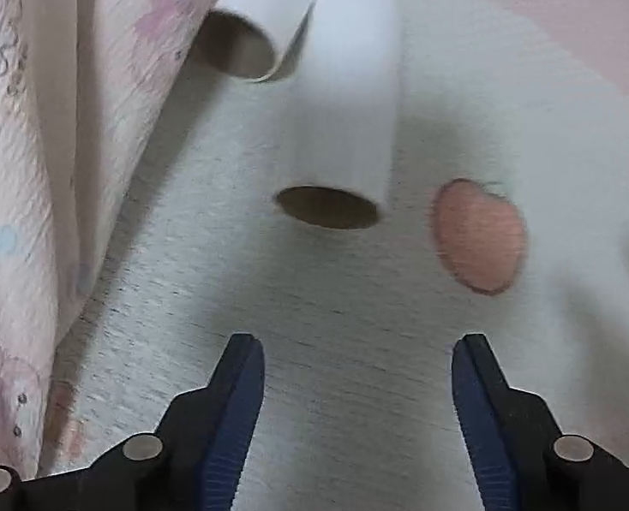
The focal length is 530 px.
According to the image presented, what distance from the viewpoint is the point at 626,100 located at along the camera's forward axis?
312 millimetres

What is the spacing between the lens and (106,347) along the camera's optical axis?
0.579ft

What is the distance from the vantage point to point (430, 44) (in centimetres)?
26.0

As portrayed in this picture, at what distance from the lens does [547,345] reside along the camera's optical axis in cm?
24.1

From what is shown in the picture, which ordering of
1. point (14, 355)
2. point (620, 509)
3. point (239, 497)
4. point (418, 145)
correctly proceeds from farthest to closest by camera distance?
point (418, 145)
point (239, 497)
point (14, 355)
point (620, 509)

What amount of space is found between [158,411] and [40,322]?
58mm

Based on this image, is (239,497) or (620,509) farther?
(239,497)

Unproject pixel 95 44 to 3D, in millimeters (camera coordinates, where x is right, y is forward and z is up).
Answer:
(-69, 142, 63)

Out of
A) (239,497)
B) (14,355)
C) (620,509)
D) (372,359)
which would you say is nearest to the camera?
(620,509)

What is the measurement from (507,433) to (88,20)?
6.11 inches

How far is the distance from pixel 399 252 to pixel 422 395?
0.203 ft

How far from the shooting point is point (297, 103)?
19.5 cm

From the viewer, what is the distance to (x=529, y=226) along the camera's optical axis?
25.4cm

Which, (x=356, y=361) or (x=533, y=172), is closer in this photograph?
(x=356, y=361)

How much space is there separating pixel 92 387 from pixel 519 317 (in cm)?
19.0

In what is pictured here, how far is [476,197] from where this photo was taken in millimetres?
247

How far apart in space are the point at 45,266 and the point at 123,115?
53 millimetres

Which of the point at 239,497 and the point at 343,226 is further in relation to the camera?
the point at 343,226

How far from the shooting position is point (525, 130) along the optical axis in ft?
0.886

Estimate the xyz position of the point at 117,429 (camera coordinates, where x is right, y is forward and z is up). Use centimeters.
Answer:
(-7.0, 17.0, -6.2)

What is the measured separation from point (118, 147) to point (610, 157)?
28.5 centimetres

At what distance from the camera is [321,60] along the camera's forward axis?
0.196 metres

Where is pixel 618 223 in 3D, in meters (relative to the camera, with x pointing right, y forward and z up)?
(0.182, 0.280, 0.017)
